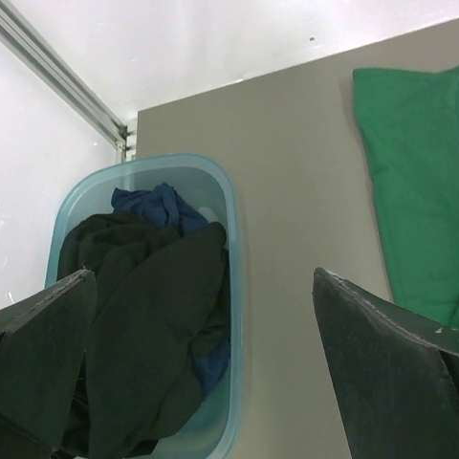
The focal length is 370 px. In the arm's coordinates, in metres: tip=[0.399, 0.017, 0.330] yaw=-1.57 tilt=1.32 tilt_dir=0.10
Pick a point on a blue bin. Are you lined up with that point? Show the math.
Blue bin: at (200, 181)
Where the gripper would land if it went straight down: (303, 356)
Offset right in the image ≈ -0.096 m
Offset up in the image ≈ 0.207 m
Image right, in the arm's axes = (cos(yaw), sin(yaw)) = (cos(-1.57), sin(-1.57)) = (0.001, -1.000)
Image up, in the arm's axes = (-sin(yaw), cos(yaw)) = (1.000, 0.001)
Move = offset right × image right + offset up × image up = -0.096 × (0.001, -1.000) + 0.207 × (1.000, 0.001) = (0.207, 0.096) m
Goal = tip + move = (0.399, 0.017) + (0.207, 0.096) = (0.606, 0.113) m
Distance to move = √(0.207² + 0.096²) = 0.228 m
Lined up (within 0.02 m)? 0.228 ≥ 0.02, so no
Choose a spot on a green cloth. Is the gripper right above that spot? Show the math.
Green cloth: at (429, 126)
Where the gripper would land if it went straight down: (303, 356)
Offset right in the image ≈ 0.173 m
Offset up in the image ≈ 0.242 m
Image right, in the arm's axes = (cos(yaw), sin(yaw)) = (cos(-1.57), sin(-1.57)) = (0.001, -1.000)
Image up, in the arm's axes = (-sin(yaw), cos(yaw)) = (1.000, 0.001)
Move = offset right × image right + offset up × image up = 0.173 × (0.001, -1.000) + 0.242 × (1.000, 0.001) = (0.242, -0.173) m
Goal = tip + move = (0.399, 0.017) + (0.242, -0.173) = (0.641, -0.156) m
Distance to move = √(0.242² + (-0.173)²) = 0.297 m
Lined up (within 0.02 m)? 0.297 ≥ 0.02, so no
